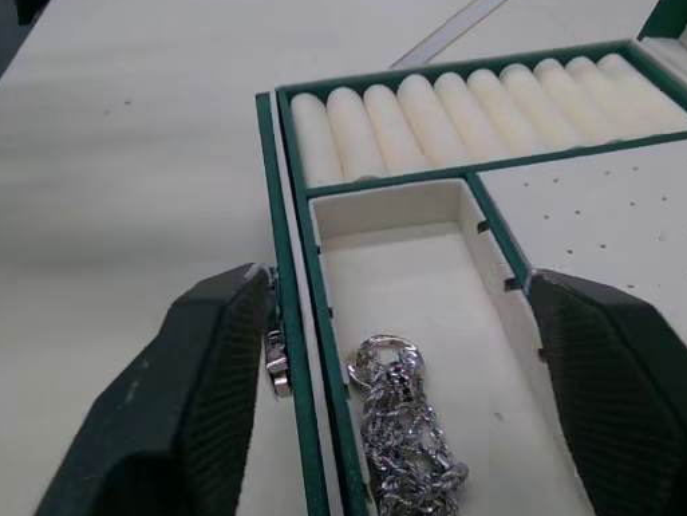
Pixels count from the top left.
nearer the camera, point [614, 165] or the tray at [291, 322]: The tray at [291, 322]
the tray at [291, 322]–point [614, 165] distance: 11.5 cm
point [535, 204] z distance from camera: 15.7 cm
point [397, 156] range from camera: 17.8 cm
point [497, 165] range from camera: 16.8 cm
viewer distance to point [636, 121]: 18.1 cm
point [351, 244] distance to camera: 16.7 cm
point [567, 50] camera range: 21.3 cm
